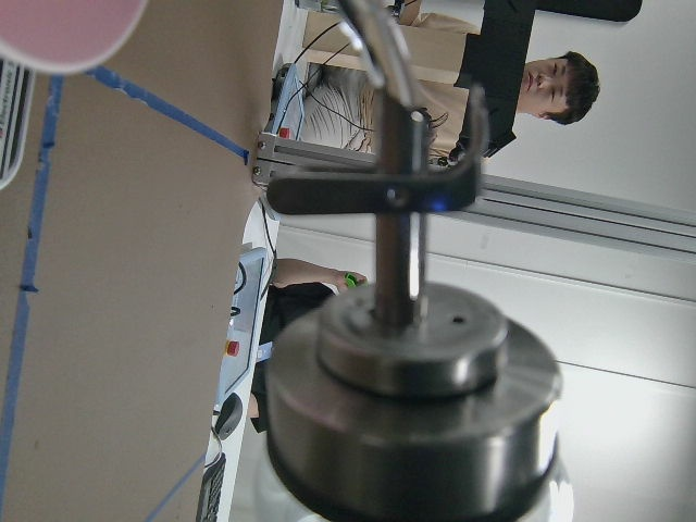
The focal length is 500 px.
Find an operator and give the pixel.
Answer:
(554, 82)

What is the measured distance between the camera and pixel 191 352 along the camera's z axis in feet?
1.822

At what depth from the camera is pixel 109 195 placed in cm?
33.4

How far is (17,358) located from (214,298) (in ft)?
1.061

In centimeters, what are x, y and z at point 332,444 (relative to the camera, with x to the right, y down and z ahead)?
(-0.4, 4.9, 13.2)

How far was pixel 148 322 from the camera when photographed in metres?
0.431

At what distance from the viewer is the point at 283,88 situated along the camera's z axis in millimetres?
1038

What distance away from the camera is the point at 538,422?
0.134 m

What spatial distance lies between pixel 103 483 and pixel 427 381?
1.244ft

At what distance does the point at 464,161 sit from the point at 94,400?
333 millimetres

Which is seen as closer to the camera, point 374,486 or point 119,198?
point 374,486

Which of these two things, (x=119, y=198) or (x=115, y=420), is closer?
(x=119, y=198)

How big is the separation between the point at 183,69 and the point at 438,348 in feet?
1.187

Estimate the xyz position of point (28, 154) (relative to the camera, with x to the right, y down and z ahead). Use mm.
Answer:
(-163, -53, 255)

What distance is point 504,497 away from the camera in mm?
129

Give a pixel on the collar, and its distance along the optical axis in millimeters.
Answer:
(413, 392), 133 millimeters

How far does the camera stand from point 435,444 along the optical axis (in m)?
0.124

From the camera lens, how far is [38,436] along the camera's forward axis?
306mm

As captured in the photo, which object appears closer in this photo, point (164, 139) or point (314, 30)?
point (164, 139)
